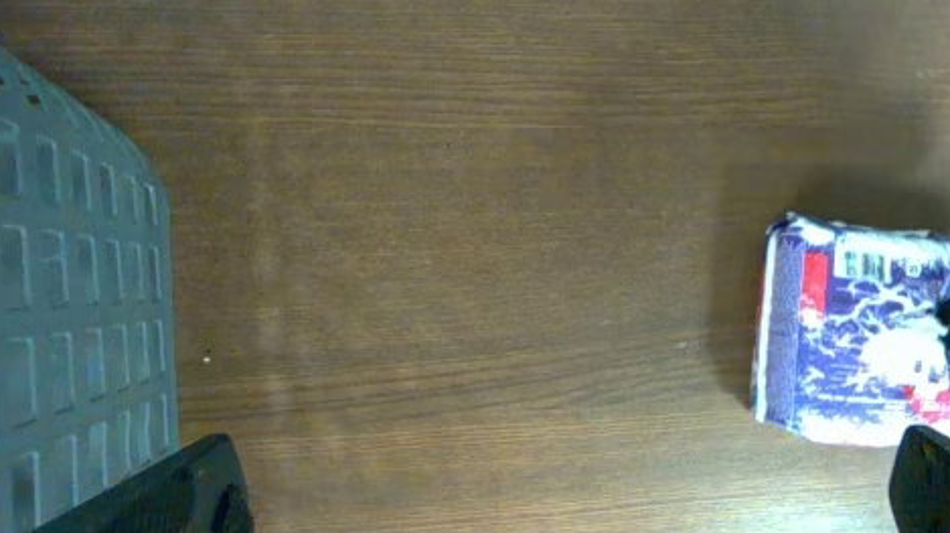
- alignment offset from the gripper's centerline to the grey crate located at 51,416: 18.3 centimetres left / 8.6 centimetres down
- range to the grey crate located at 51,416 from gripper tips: 22.8 centimetres
